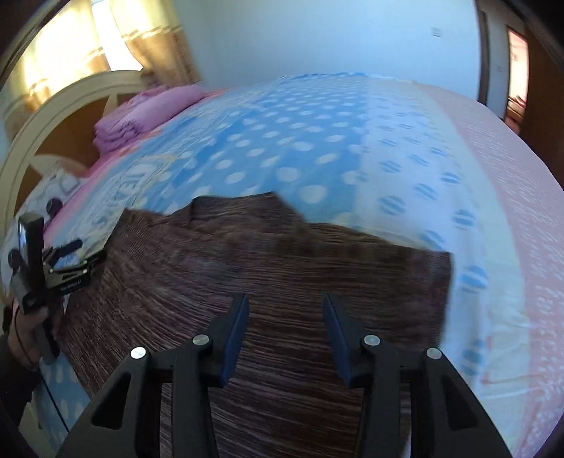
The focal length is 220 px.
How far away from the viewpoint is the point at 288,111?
18.29 inches

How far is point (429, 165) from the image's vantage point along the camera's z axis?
9.57 inches

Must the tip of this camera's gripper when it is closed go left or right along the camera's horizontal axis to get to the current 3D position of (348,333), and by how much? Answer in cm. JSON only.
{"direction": "right", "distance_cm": 2.4}

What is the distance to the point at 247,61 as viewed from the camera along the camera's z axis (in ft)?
4.94

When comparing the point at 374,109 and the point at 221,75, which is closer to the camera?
the point at 374,109

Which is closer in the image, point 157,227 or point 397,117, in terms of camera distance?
point 157,227

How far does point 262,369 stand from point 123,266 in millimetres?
226

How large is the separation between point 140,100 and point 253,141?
3.537 feet

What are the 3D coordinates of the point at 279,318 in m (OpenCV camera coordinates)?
(-0.004, 0.056, 0.152)

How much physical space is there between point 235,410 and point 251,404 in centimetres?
1.3

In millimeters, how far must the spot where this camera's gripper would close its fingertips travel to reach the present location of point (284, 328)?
30

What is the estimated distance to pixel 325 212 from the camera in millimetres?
218

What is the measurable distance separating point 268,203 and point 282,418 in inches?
7.75

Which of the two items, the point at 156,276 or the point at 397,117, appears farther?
the point at 397,117

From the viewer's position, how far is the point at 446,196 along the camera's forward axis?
7.99 inches

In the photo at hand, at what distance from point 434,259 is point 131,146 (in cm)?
97.2

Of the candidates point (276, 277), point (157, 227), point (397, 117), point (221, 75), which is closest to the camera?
point (276, 277)

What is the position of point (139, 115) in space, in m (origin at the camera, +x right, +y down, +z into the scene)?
(-0.653, -0.578, 0.690)

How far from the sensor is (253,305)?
0.16m

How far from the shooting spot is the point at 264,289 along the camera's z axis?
168 millimetres

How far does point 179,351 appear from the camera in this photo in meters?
0.06

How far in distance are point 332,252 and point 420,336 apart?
0.10 m

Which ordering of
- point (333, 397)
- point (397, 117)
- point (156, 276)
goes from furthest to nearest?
point (397, 117) > point (156, 276) > point (333, 397)

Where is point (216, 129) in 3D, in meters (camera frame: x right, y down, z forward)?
(-0.169, -0.287, 0.476)

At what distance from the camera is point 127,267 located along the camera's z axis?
226mm

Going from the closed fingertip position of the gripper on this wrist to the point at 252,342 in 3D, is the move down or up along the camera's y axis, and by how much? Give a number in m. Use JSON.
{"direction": "down", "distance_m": 0.036}

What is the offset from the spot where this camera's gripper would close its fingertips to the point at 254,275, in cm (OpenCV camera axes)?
(-2.5, -0.9, 4.8)
